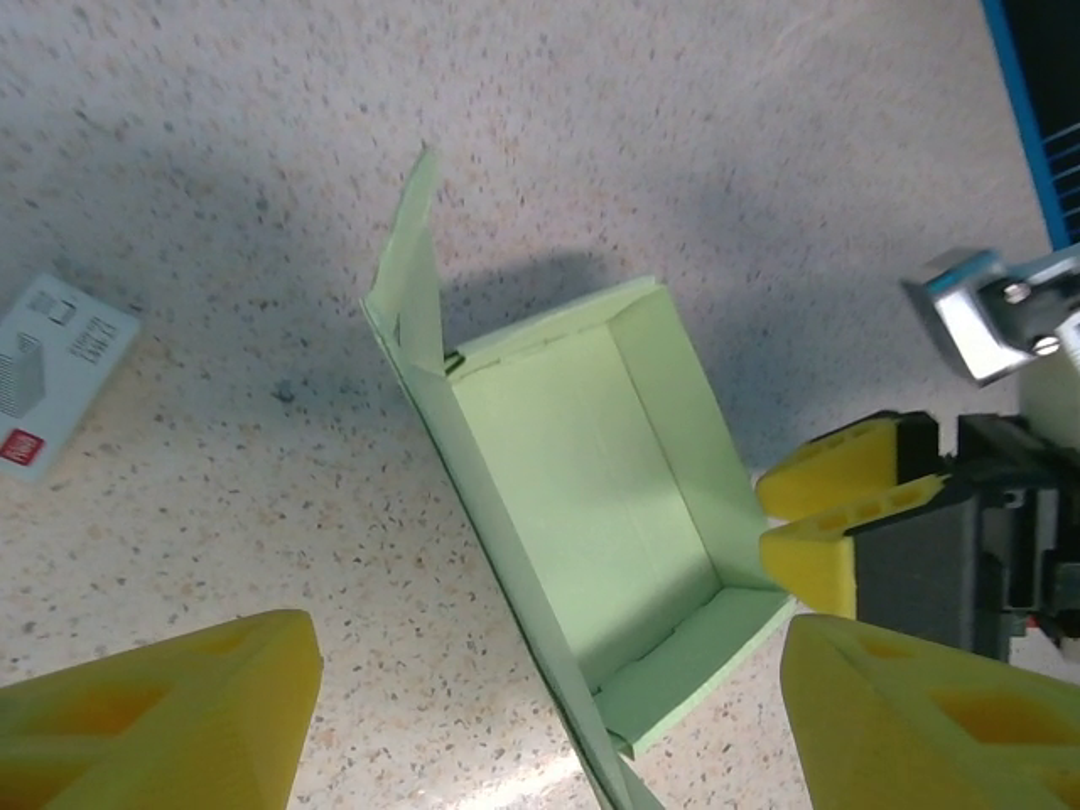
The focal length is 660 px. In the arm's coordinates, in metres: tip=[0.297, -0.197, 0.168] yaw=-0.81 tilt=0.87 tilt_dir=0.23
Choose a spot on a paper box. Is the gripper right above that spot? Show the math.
Paper box: pixel (576, 422)
Spot straight below the gripper: (314, 600)
Offset right in the image ≈ 0.105 m
Offset up in the image ≈ 0.074 m
Image right, in the arm's axes = (cos(yaw), sin(yaw)) = (cos(-0.81), sin(-0.81)) = (0.689, -0.724)
Image up, in the arm's axes = (-sin(yaw), cos(yaw)) = (0.724, 0.689)
Move = offset right × image right + offset up × image up = 0.105 × (0.689, -0.724) + 0.074 × (0.724, 0.689) = (0.126, -0.025) m
Goal = tip + move = (0.297, -0.197) + (0.126, -0.025) = (0.423, -0.222) m
Length of the move = √(0.126² + (-0.025)²) = 0.128 m
Lined up (within 0.02 m)? 0.128 ≥ 0.02, so no
